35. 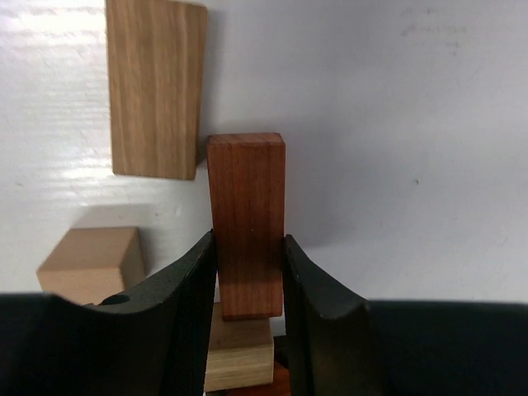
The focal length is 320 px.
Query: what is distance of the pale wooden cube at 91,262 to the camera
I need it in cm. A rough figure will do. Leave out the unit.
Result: 12
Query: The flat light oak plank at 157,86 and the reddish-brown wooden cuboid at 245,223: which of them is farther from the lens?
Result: reddish-brown wooden cuboid
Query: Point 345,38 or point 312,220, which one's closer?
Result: point 345,38
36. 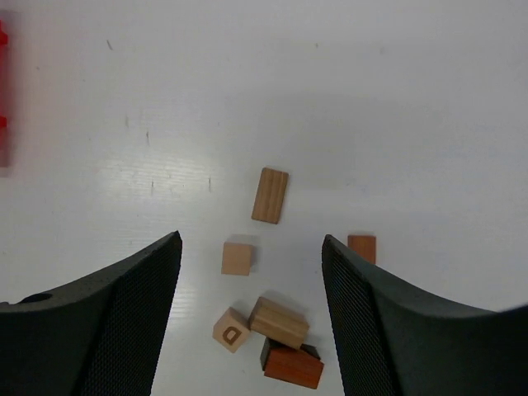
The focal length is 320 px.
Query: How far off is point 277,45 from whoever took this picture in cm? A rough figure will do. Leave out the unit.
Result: 38
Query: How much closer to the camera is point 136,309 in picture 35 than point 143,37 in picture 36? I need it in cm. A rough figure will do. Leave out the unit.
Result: 30
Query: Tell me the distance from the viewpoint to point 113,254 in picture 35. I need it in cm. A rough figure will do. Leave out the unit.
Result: 12
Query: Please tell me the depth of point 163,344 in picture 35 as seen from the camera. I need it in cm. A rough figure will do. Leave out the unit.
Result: 7
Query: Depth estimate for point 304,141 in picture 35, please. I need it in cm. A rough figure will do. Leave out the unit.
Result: 14
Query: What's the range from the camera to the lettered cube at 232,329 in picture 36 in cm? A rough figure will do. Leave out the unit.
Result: 34
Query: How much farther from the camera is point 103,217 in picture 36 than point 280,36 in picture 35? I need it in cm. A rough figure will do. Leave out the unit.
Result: 24
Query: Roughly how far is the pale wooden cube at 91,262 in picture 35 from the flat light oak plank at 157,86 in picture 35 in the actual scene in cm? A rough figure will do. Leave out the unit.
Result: 7
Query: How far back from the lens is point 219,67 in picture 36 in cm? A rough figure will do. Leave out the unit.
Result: 38
